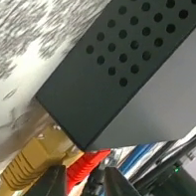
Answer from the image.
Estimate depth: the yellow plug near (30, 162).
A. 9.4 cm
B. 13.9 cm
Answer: B.
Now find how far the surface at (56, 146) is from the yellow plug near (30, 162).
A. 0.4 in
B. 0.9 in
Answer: A.
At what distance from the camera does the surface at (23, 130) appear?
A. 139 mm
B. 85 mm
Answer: A.
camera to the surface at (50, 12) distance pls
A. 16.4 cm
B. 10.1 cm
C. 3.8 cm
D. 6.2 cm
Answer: B.
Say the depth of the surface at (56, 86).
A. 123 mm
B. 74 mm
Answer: A.
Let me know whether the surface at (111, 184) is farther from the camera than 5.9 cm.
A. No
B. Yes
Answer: B.
